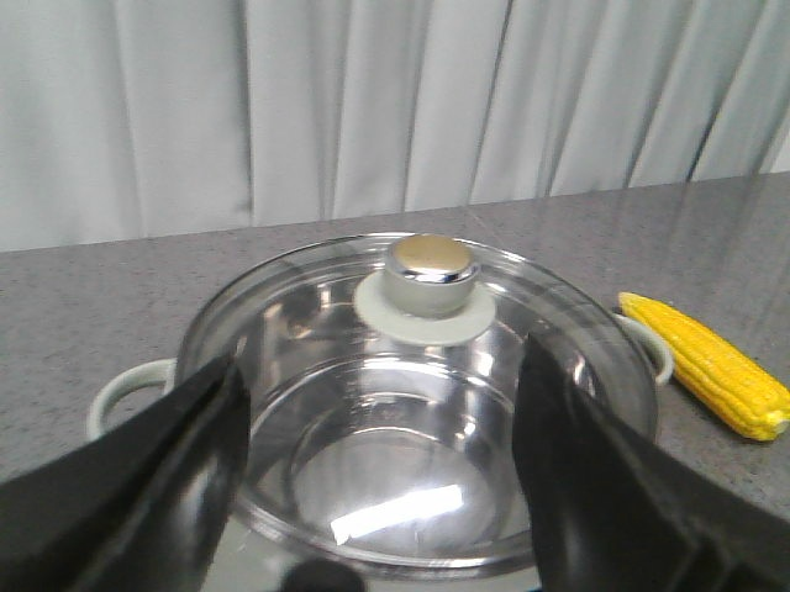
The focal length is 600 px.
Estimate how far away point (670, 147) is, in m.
0.88
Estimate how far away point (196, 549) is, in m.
0.09
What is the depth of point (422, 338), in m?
0.28
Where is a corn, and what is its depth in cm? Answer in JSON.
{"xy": [738, 391], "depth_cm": 45.6}
